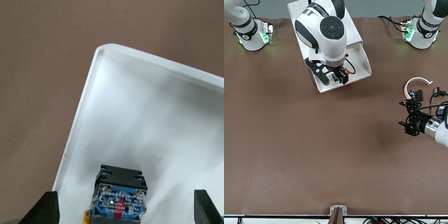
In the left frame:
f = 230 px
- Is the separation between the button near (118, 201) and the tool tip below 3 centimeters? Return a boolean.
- true
